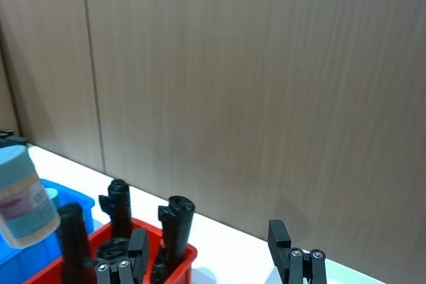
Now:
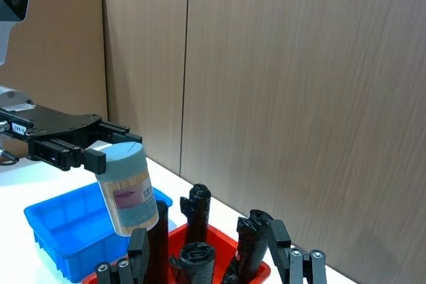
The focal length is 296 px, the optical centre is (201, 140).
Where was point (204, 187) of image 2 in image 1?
[121, 182]
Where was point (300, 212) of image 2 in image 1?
[223, 190]
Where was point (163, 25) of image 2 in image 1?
[62, 13]
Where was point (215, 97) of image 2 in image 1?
[128, 86]
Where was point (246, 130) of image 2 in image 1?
[163, 117]
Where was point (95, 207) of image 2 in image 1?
hidden
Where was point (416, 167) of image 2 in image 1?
[314, 134]
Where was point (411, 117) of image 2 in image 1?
[305, 89]
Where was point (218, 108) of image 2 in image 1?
[133, 98]
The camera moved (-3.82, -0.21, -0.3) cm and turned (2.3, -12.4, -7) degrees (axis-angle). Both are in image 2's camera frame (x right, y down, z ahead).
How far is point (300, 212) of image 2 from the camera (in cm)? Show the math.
In image 1: (223, 190)
Lens distortion: small
Corrected for the turn = (223, 190) rotated by (-2.3, 12.4, 7) degrees = (282, 211)
Parallax in x = 282 - 300 = -18 px
Pixels from centre = 282 - 201 = 81 px
Depth = (focal length * move right - pixels from centre * move ahead) / parallax = (296 * (-3.82) - 81 * (-0.3)) / (-18) = (-1130.72 - (-24.3)) / (-18) = -1106.42 / (-18) = 61.5 cm
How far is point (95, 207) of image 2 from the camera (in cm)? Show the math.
In image 1: hidden, so can't triangulate
Depth: about 68.2 cm
